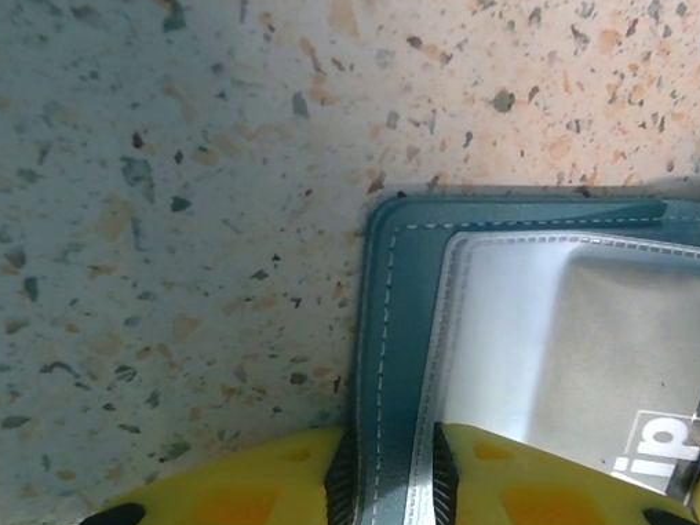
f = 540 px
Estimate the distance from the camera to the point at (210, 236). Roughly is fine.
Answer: 3 inches.
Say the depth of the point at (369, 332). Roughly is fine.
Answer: 3 inches.
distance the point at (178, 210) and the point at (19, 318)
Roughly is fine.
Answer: 1 inch.
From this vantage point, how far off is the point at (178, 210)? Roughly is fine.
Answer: 3 inches.
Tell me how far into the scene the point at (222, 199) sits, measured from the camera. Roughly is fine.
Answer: 3 inches.
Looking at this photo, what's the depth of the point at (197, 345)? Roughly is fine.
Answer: 3 inches.
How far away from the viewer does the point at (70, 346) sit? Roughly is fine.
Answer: 3 inches.
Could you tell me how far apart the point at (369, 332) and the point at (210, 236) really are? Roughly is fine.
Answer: 1 inch.
